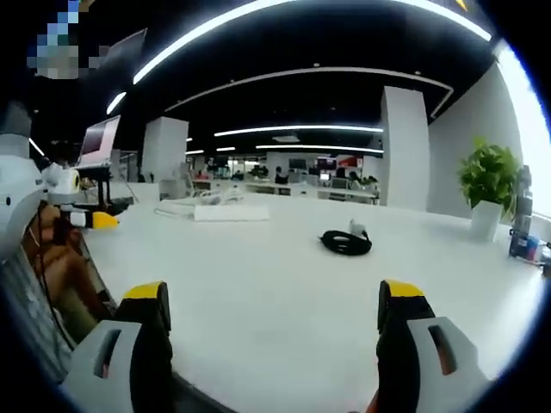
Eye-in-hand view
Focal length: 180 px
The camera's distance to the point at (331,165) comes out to 17.0 ft.
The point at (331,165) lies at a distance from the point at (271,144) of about 6.3 ft.
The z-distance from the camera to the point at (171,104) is 11.9 ft.
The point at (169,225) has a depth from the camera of 1.3 ft.
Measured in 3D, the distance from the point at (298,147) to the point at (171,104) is 12.7 ft.
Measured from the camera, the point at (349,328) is 0.4 ft away.
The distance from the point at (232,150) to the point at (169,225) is 18.1 ft.
